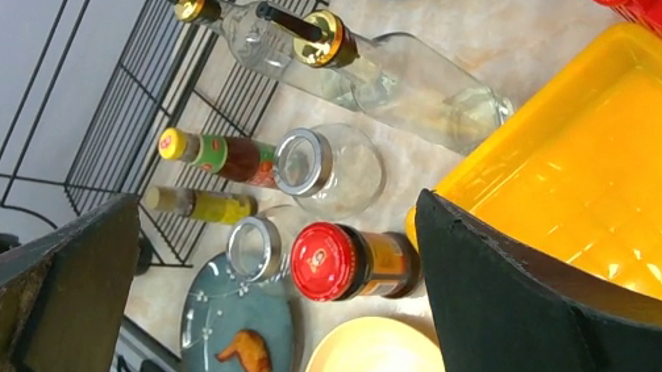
Please report the distance between the lens and the red-lidded jar at <340, 262>. Answer in inches. Just the number. 16.6
Estimate the left/right move needed to align the gripper with the yellow tray at <595, 176>. Answer in inches. Just the number. Use signs: + is left. -10.1
How far does the red-lidded jar at <340, 262> sit to either side of the jaws, in inches? Just the number. Use signs: + is left. -1.7
Report the distance the bottle at <237, 159> lies ahead of the fingertips along the gripper's heading. Answer in inches. Just the number. 10.4
Should the jaws be shifted right to match up with the bottle at <237, 159>? Write 1 for yes and 0 for no. 0
Depth to the yellow tray at <595, 176>, please. Answer in inches. Just the number. 16.8
